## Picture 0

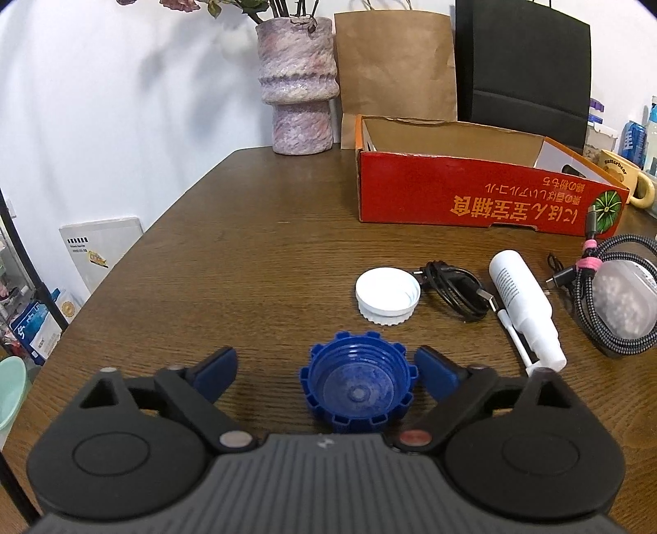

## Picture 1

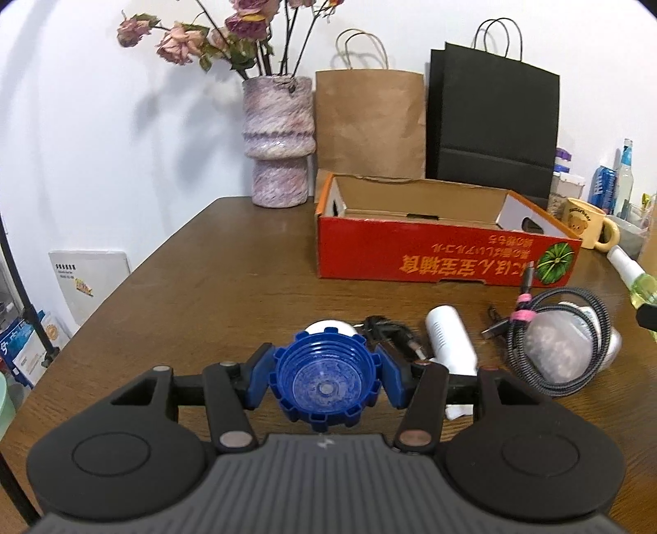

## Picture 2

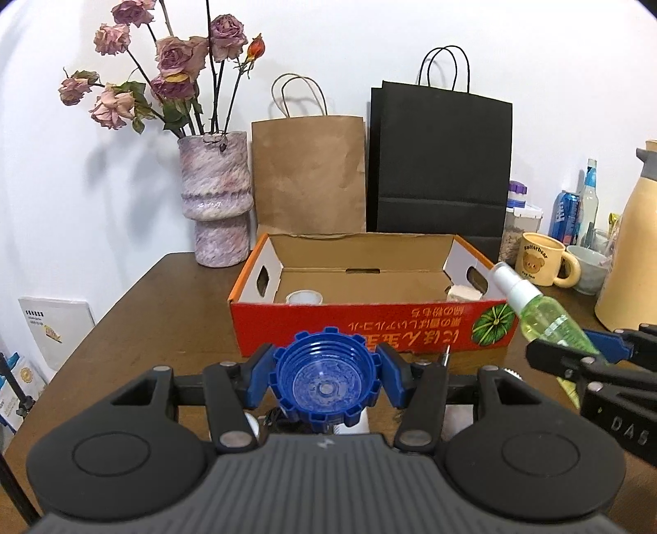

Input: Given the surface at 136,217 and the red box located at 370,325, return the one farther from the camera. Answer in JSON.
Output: {"value": "surface at 136,217"}
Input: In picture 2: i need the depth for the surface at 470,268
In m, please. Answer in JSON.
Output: {"value_m": 0.442}
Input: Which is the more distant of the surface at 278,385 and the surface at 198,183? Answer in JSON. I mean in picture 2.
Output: {"value": "surface at 198,183"}
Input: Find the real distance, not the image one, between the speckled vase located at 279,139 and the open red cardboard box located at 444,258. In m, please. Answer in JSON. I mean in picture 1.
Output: {"value_m": 0.339}
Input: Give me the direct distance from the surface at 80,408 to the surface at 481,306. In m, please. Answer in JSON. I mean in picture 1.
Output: {"value_m": 0.382}
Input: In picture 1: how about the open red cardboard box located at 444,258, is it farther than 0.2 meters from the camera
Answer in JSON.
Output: {"value": true}
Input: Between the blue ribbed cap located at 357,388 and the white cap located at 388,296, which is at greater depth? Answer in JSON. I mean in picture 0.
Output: {"value": "white cap"}
